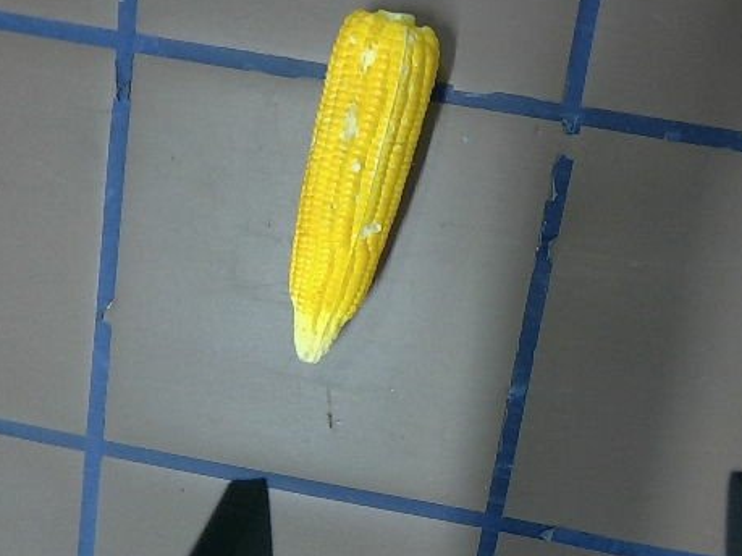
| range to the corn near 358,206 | 359 millimeters. |
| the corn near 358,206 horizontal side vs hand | Left. |
